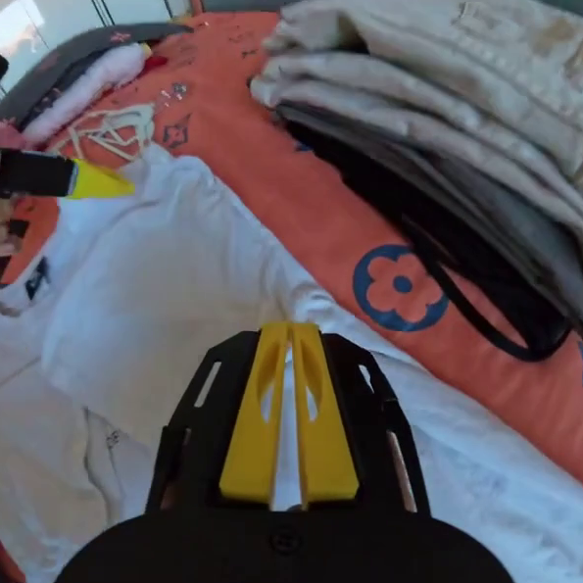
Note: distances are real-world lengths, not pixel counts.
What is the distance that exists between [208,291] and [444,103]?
0.214 metres

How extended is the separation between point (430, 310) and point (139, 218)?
0.274m

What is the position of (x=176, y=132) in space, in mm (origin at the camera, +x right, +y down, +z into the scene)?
(-155, -226, 333)

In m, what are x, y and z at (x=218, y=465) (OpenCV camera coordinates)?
(-0.018, 0.043, 0.058)

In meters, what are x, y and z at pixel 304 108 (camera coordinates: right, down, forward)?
(0.014, -0.177, 0.236)

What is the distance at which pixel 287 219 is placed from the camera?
0.248 m

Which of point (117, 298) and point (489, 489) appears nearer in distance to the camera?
point (489, 489)

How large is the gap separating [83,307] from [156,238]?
0.094 metres

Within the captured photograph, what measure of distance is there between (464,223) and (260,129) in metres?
0.253

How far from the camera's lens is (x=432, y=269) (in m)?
0.215

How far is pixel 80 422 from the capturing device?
0.179 m

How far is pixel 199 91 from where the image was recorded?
0.392 meters

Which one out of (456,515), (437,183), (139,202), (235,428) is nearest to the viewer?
(235,428)

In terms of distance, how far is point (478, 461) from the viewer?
138 mm

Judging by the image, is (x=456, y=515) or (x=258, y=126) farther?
(x=258, y=126)

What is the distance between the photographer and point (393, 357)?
180 mm

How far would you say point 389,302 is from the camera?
0.209m

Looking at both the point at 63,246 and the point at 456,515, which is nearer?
the point at 456,515

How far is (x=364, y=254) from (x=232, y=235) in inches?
4.37

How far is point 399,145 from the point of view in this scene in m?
0.193

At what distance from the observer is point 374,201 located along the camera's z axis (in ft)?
0.817

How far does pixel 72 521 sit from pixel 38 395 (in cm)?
12.9

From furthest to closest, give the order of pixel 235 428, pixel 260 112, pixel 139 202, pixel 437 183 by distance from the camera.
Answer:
pixel 260 112, pixel 139 202, pixel 437 183, pixel 235 428
